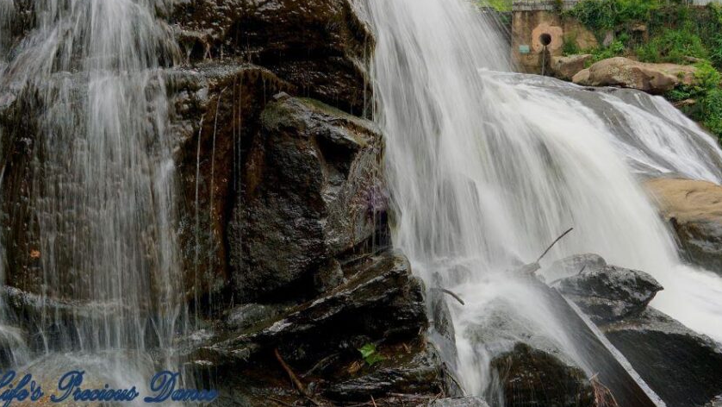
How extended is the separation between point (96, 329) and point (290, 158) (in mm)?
1827

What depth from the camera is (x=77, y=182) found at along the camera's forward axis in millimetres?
4060

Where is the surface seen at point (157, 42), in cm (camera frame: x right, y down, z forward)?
(-154, -122, 431)

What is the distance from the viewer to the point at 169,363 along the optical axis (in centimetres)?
408

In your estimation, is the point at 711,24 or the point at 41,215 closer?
the point at 41,215

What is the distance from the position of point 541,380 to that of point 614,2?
21.7m

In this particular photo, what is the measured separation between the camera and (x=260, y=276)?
432 centimetres

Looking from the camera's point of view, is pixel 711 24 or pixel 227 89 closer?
pixel 227 89

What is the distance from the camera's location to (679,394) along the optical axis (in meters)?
4.96

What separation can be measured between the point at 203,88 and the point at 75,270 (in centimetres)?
157

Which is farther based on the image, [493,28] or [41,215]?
[493,28]

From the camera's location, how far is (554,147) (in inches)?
348

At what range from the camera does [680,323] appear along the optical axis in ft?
18.0

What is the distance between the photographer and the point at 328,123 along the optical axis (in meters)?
4.40

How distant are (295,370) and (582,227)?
5.73 metres

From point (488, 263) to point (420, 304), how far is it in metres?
2.58

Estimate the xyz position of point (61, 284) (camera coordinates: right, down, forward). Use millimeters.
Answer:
(-2087, 568, 4033)

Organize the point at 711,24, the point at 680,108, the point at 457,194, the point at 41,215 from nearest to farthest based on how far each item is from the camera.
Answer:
the point at 41,215 < the point at 457,194 < the point at 680,108 < the point at 711,24

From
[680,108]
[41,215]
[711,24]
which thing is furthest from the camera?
[711,24]

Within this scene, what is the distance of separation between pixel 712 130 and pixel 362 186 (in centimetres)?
1521

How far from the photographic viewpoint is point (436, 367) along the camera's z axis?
4049 millimetres

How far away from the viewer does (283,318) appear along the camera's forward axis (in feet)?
13.3

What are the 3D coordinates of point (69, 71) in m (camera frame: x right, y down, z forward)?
(-2.18, -0.99, 4.30)
